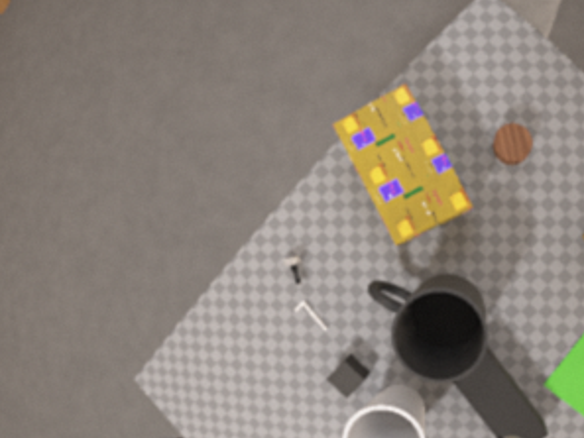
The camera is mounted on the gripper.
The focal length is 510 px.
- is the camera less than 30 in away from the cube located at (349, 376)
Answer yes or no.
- yes
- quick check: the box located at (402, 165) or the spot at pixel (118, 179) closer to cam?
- the box located at (402, 165)
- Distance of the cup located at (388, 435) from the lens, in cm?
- roughly 48.6 cm
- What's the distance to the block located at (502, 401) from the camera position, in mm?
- roughly 432 mm
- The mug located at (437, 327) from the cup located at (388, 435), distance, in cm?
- roughly 12.4 cm
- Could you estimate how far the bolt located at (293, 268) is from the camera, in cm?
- roughly 53.2 cm
